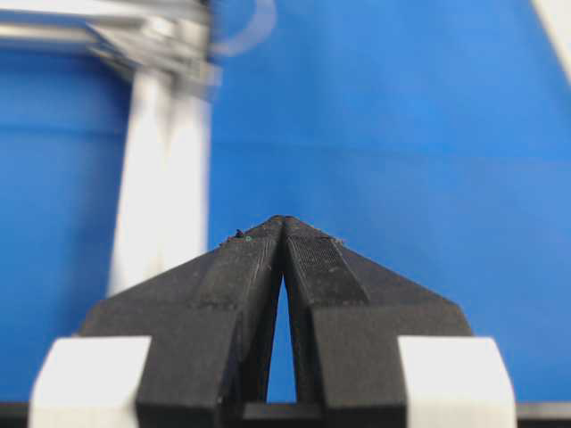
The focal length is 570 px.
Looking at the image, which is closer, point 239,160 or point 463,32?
point 239,160

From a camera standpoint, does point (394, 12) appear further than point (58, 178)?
Yes

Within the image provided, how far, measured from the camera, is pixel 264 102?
0.326 metres

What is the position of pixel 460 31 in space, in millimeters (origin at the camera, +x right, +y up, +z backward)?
(134, 130, -410)

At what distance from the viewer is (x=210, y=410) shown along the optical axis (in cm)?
6.0

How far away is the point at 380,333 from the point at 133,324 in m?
0.031

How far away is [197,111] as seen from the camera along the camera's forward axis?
27.7 centimetres

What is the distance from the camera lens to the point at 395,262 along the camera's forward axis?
277 millimetres

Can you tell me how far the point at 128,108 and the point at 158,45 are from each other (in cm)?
3.9

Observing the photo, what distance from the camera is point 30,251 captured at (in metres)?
0.242

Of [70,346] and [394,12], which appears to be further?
[394,12]

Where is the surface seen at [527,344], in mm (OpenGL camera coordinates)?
(118, -63, -264)

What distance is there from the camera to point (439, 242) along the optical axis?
0.950 feet

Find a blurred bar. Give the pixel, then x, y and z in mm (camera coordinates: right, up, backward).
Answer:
(165,178), at (-50, 14, -257)

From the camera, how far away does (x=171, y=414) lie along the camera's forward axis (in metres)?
0.061

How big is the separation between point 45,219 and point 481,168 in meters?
0.236

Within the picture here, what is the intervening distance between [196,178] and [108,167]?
5.2cm

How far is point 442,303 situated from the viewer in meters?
0.075
